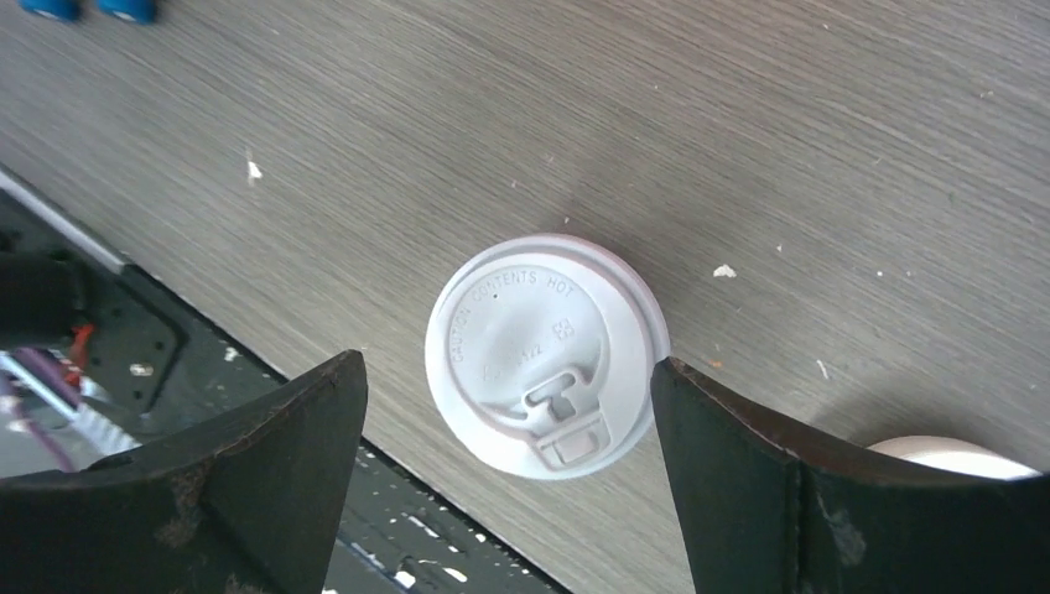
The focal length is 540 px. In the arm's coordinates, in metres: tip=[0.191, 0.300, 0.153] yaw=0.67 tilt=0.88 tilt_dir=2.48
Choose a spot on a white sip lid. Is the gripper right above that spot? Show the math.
White sip lid: pixel (549, 340)
Where the gripper would land: (538, 352)
Error right in the picture ≈ 0.005 m
Error up in the picture ≈ 0.004 m
Picture right, in the arm's axes = (cos(yaw), sin(yaw)) = (cos(0.67), sin(0.67)) = (0.784, 0.621)
Picture up, in the arm's axes = (-sin(yaw), cos(yaw)) = (-0.621, 0.784)
Move = error right × picture right + error up × picture up = 0.005 × (0.784, 0.621) + 0.004 × (-0.621, 0.784) = (0.001, 0.006) m
Goal = tip + move = (0.191, 0.300) + (0.001, 0.006) = (0.192, 0.306) m
Length of the move = √(0.001² + 0.006²) = 0.006 m
Lined up (within 0.02 m)? 0.006 < 0.02, so yes
